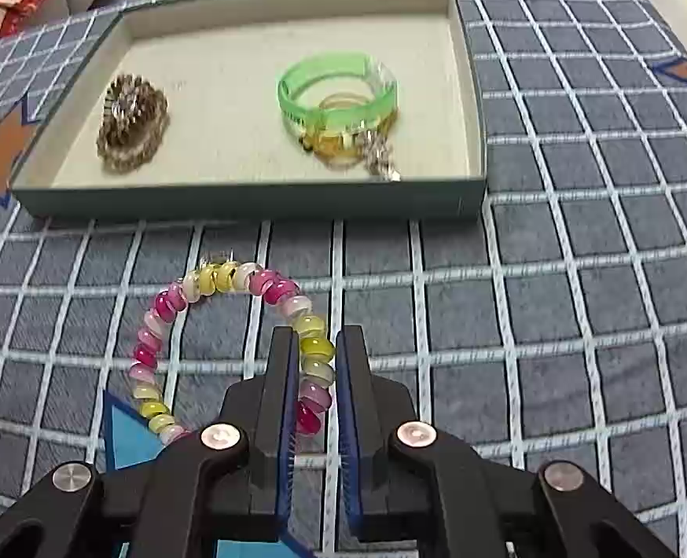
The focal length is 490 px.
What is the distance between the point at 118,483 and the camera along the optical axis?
6.9cm

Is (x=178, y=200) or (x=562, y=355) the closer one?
(x=562, y=355)

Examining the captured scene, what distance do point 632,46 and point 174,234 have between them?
36.8cm

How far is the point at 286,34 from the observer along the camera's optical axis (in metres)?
0.346

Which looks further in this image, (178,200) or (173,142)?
(173,142)

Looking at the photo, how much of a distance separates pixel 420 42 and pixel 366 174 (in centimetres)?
13.6

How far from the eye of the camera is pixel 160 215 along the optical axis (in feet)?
0.867

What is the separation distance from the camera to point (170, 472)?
67 millimetres

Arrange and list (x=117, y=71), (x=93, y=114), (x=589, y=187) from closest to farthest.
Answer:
(x=589, y=187), (x=93, y=114), (x=117, y=71)

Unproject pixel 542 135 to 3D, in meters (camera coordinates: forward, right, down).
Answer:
(0.269, 0.123, -0.084)

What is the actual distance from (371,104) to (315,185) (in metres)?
0.070

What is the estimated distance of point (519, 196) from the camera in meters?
0.250

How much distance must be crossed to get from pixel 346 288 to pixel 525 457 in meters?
0.117

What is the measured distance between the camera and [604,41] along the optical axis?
12.20 inches

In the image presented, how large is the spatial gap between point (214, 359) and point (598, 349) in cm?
18.2

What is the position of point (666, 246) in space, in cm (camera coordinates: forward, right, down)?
(22.2, 17.8, -1.2)

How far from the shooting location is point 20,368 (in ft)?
0.759

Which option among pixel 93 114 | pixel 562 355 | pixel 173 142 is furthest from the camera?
pixel 93 114

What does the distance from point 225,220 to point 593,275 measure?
200mm

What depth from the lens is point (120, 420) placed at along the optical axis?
8.42 inches

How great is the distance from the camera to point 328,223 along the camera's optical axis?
0.256 m

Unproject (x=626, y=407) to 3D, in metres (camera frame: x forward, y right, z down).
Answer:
(0.189, 0.129, 0.062)

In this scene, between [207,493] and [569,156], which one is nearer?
[207,493]
